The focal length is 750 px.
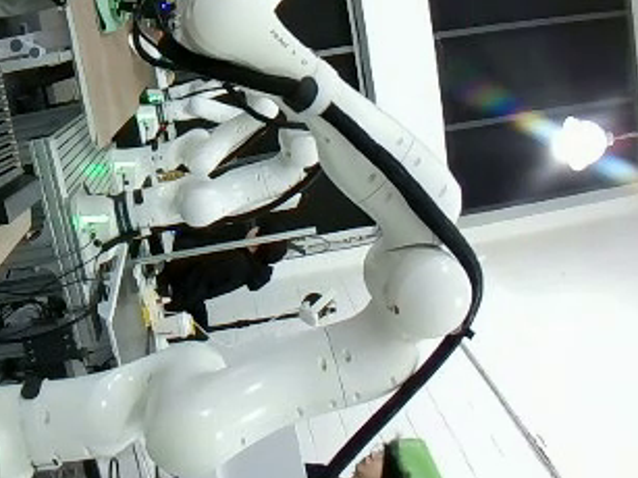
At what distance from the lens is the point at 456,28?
17.670ft

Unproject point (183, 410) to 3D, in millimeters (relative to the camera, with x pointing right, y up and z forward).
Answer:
(-156, -203, 862)

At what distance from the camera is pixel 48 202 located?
1.78m

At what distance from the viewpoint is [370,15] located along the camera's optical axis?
17.409ft

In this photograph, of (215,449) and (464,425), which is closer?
(215,449)

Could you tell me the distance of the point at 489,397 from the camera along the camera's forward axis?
4187 mm

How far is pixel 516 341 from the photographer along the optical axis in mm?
4582

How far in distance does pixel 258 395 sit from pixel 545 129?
5239mm

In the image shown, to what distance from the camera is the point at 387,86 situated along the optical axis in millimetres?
5471

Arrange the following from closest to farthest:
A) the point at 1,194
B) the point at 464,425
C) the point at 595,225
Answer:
the point at 1,194
the point at 464,425
the point at 595,225

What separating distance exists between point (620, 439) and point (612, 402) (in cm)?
30.8

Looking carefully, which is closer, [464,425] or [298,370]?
[298,370]

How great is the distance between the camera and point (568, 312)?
15.470 ft

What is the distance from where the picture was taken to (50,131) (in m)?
1.84

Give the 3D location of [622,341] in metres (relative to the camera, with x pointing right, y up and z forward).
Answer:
(1.865, -0.617, 4.314)

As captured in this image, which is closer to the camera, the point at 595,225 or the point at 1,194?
the point at 1,194

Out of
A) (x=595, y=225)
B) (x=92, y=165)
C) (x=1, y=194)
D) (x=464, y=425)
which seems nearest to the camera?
(x=1, y=194)

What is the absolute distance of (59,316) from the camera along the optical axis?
79.23 inches

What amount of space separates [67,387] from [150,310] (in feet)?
5.64

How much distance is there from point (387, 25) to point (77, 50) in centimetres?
384.6

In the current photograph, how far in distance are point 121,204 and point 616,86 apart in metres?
4.74

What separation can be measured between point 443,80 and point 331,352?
486.6 centimetres

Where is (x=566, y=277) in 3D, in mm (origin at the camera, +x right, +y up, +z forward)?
(1742, -268, 5083)
